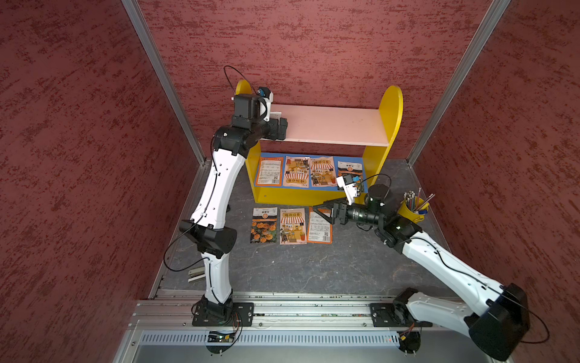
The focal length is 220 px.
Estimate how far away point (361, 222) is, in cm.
63.3
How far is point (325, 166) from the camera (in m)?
1.003
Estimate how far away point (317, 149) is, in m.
1.227
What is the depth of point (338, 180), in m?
0.662
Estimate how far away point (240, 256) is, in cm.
88.7
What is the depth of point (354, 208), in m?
0.639
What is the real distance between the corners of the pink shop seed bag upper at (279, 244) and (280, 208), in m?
0.169
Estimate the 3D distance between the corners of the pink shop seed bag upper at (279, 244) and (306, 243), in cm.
11.5
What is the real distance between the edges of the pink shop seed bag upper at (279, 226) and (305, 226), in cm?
11.8
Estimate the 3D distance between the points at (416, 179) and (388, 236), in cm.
80.6
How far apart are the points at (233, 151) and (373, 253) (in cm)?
71.1
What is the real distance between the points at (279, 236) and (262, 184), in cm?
23.5
